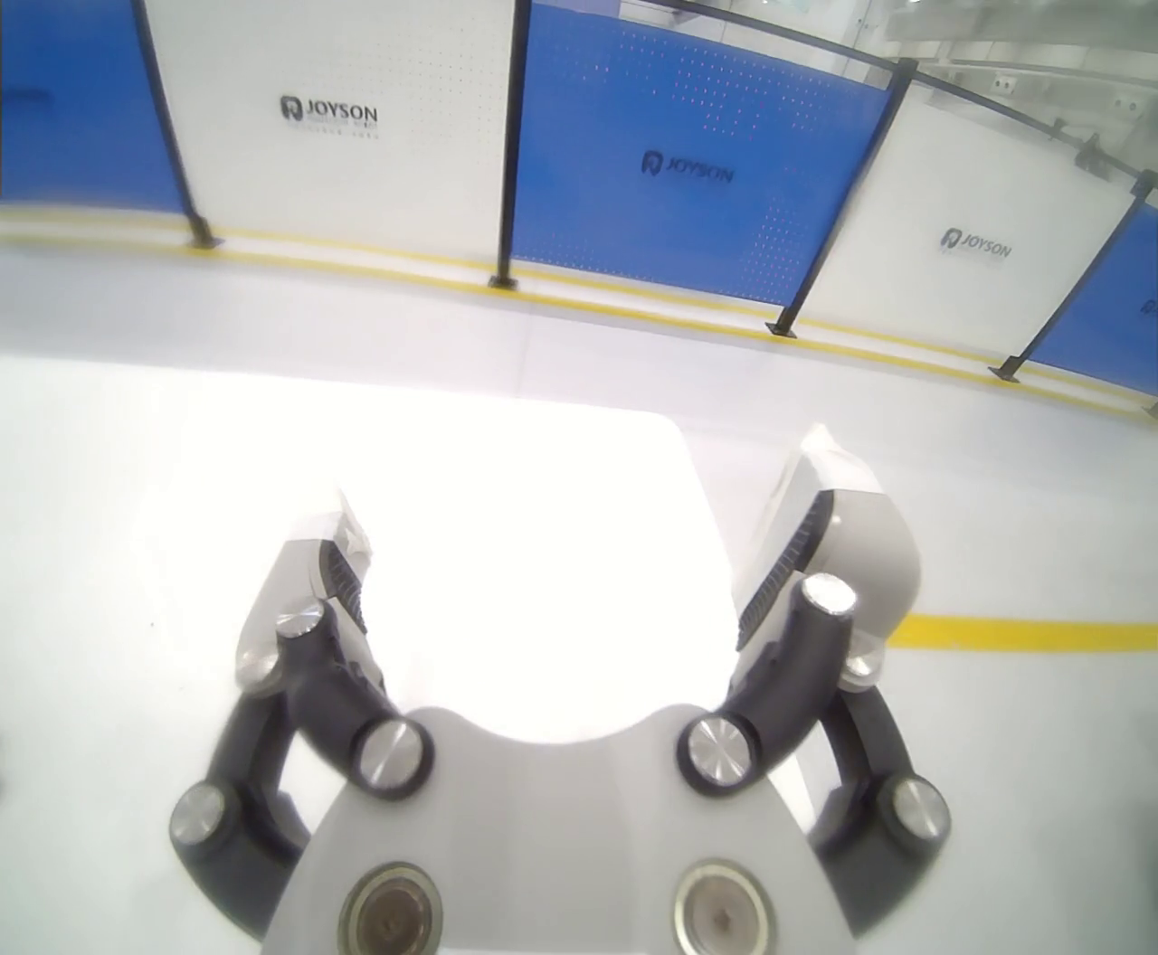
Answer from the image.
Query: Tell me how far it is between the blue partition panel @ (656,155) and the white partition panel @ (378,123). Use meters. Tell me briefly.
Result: Best guess: 1.123 m.
